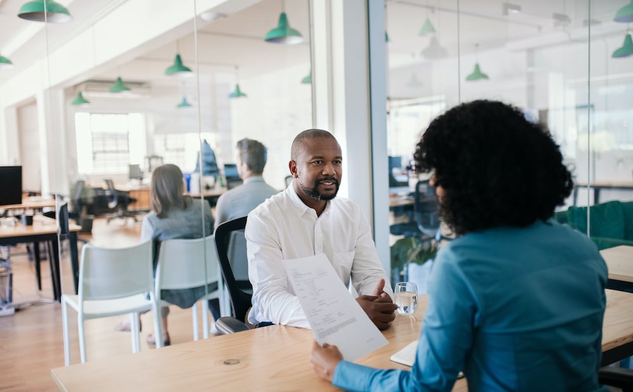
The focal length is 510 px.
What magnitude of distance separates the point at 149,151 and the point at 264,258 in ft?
5.42

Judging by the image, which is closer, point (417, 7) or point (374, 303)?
point (374, 303)

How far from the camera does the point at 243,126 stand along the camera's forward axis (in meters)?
3.40

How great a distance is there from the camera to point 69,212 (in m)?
3.05

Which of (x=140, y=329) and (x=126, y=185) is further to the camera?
(x=140, y=329)

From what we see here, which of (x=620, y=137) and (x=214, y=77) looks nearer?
(x=620, y=137)

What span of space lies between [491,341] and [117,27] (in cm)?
299

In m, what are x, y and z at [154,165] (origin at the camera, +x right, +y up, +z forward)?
(-1.02, 0.19, 3.21)

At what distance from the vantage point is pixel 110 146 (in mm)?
3082

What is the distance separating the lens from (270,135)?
351cm

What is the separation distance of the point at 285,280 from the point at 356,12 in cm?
201

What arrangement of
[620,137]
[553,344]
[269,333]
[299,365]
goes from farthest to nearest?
[620,137]
[269,333]
[299,365]
[553,344]

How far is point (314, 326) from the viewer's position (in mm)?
1204

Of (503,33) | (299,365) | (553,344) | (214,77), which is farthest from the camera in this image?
(503,33)

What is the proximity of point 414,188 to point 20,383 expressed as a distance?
3.46 m

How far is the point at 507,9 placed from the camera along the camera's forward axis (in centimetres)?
389

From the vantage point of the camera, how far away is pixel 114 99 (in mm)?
3084

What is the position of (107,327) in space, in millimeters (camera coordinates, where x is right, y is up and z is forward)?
(-1615, -1012, 3936)

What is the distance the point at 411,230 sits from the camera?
4.69m

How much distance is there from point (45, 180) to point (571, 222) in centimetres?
308

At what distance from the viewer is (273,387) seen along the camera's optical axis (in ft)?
3.86

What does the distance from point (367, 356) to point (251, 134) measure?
7.61 feet

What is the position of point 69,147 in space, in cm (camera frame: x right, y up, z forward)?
(-146, 29, 302)
